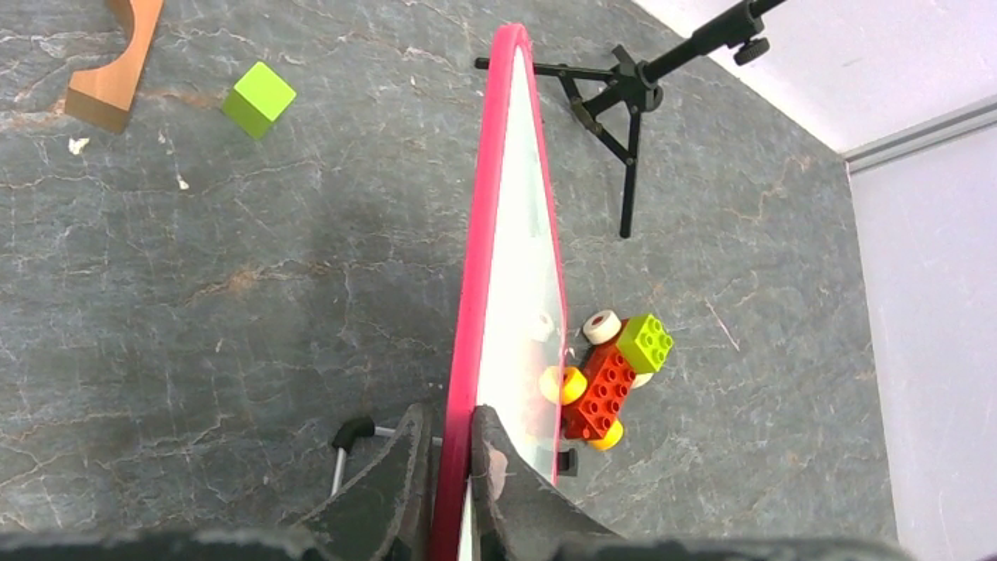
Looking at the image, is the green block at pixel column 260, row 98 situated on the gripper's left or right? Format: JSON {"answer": "left"}
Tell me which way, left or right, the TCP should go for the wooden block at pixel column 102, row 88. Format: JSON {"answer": "left"}
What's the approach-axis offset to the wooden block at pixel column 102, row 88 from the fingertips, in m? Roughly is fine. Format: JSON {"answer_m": 0.18}
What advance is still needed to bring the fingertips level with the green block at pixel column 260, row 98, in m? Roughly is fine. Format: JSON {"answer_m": 0.22}
